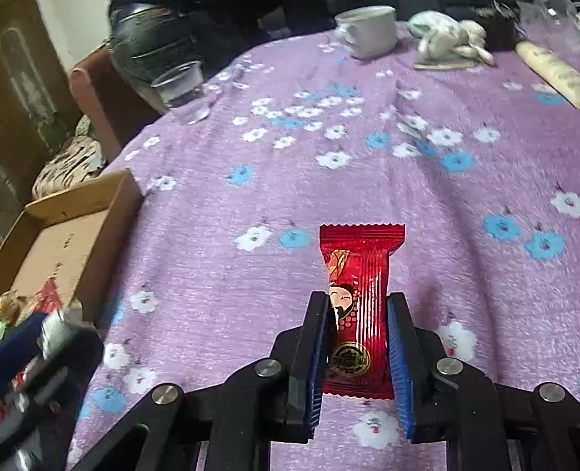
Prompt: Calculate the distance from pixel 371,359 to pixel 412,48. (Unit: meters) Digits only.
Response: 0.458

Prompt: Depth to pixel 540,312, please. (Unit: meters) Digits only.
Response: 0.131

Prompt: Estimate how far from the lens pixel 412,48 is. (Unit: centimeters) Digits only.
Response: 41.1

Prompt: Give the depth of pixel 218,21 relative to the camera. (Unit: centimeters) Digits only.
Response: 64.6

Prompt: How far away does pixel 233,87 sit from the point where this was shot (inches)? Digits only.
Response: 18.8

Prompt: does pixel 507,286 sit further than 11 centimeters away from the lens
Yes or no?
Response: yes

